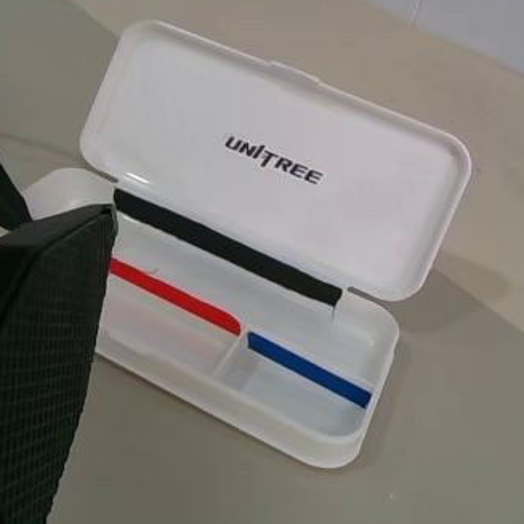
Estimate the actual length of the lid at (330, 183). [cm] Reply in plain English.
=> The longest side of the lid at (330, 183) is approximately 18.0 cm.
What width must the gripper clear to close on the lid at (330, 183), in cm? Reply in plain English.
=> The estimated width of the lid at (330, 183) is 8.3 cm.
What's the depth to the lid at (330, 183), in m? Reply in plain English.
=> The camera sees the lid at (330, 183) at a depth of 0.293 m.
